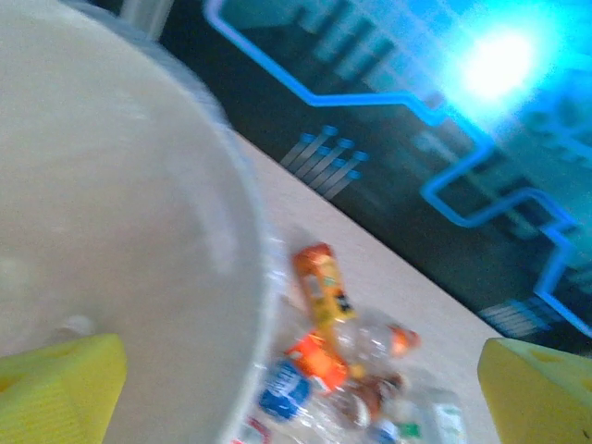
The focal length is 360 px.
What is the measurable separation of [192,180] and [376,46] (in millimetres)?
419

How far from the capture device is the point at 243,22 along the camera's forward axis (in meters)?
0.537

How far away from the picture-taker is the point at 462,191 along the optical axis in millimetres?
648

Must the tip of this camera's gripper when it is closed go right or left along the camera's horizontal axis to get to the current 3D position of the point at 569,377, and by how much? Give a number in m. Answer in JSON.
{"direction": "right", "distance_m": 0.050}

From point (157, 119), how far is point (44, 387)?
173 mm

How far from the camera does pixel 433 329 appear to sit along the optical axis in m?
0.735

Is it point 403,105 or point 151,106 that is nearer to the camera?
point 151,106

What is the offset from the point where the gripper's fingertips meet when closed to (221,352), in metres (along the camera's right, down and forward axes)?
(-0.038, 0.030, 0.083)

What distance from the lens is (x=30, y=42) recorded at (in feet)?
0.622

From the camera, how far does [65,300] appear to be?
1.102ft

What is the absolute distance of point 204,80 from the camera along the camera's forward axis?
618mm

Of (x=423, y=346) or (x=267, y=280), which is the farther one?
(x=423, y=346)

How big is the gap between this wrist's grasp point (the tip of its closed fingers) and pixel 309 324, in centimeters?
41.6

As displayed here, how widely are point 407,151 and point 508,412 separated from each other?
1.908 feet

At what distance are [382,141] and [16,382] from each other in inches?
23.95

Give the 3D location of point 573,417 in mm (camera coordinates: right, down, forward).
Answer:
(48, 34, 62)

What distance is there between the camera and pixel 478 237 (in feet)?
2.325

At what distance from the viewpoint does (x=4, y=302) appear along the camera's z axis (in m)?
0.318

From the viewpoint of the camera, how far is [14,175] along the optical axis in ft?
0.785

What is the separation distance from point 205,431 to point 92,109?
0.187 meters

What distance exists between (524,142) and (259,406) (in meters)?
0.546

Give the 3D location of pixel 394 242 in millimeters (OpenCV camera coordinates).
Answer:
(211, 46, 772)

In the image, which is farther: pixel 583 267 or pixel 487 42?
pixel 583 267

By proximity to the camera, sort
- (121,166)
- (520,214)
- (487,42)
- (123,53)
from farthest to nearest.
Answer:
1. (520,214)
2. (487,42)
3. (121,166)
4. (123,53)

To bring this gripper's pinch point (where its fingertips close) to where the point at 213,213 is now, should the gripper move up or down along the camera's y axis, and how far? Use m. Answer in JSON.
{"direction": "up", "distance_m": 0.039}

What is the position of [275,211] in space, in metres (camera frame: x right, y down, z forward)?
(-0.036, -0.018, 0.632)

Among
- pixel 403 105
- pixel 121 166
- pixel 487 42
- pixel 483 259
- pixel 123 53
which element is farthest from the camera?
pixel 483 259
